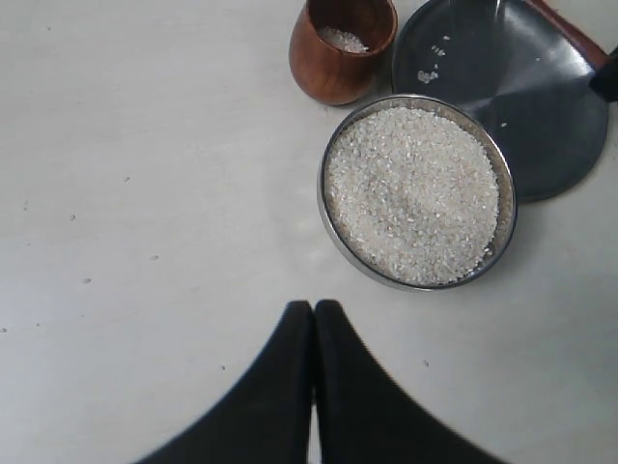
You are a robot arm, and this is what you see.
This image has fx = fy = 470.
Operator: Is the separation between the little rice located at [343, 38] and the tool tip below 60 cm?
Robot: yes
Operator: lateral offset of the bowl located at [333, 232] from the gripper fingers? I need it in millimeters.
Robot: 14 mm right
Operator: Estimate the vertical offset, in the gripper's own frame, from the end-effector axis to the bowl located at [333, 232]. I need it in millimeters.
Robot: 45 mm down
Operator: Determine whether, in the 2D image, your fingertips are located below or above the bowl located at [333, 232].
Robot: below
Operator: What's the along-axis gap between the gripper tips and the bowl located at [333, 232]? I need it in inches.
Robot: about 6.8 in
